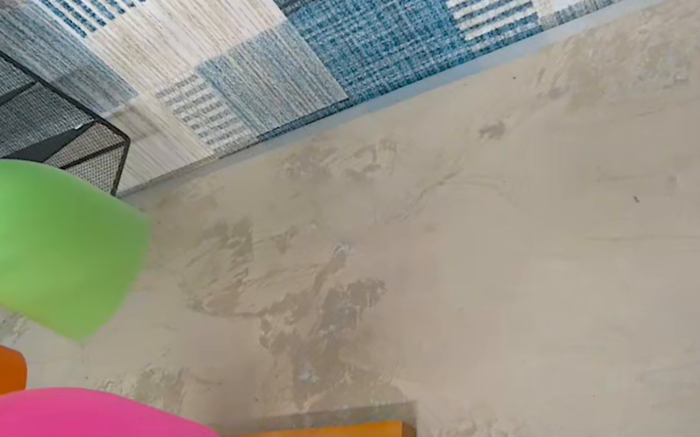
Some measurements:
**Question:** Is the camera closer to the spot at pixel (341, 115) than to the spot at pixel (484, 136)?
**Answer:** No

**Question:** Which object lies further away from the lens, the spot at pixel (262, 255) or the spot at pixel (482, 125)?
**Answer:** The spot at pixel (262, 255)

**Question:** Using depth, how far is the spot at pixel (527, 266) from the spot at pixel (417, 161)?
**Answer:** 14.6cm

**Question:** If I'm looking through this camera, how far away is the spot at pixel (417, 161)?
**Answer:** 52.4cm

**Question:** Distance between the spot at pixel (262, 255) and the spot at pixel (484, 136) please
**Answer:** 23.8cm

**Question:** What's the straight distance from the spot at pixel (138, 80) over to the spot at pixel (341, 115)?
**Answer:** 23.2cm

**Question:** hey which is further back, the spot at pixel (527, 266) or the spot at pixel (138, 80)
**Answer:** The spot at pixel (138, 80)

